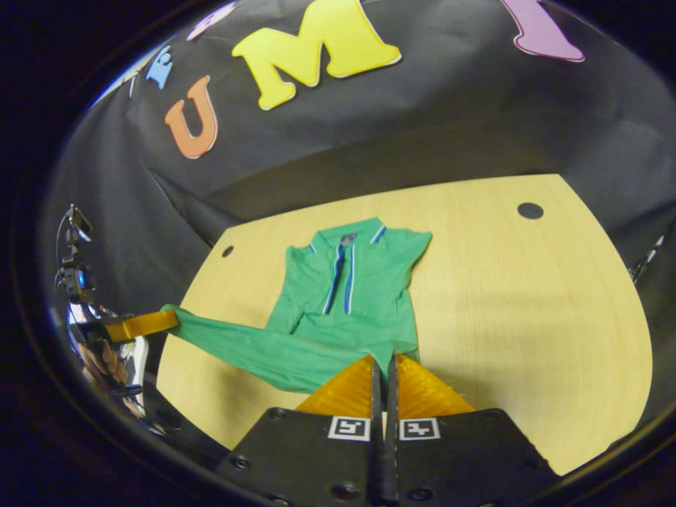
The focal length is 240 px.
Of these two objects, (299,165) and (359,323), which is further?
(299,165)

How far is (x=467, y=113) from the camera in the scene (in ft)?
1.254

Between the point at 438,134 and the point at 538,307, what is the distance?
455 mm

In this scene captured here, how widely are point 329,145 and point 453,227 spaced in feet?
1.203

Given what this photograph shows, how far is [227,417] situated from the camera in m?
0.355

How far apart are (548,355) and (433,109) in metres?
0.565

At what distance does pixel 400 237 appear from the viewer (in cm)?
48.7

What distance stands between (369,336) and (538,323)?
0.272m

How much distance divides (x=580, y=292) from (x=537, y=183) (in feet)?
1.189

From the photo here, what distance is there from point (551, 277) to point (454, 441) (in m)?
0.398

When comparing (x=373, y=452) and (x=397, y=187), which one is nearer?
(x=373, y=452)

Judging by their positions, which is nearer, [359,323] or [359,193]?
[359,323]

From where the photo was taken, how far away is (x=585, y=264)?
0.257 metres

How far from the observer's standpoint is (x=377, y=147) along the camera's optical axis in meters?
0.523

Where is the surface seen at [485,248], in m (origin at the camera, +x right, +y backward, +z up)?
(0.273, -0.388, 0.017)

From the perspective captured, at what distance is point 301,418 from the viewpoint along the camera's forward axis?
0.238 feet

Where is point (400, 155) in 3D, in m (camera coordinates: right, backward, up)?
(0.141, -0.528, 0.275)

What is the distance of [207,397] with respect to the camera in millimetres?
412

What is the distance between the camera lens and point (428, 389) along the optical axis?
0.329ft

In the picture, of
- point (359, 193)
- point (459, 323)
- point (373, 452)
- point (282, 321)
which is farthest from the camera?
point (359, 193)

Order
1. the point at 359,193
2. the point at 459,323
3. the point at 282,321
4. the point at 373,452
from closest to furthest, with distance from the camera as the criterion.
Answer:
the point at 373,452, the point at 459,323, the point at 282,321, the point at 359,193

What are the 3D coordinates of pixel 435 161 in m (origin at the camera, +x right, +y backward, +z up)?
(0.229, -0.519, 0.263)

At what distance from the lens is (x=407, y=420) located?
6.7 centimetres
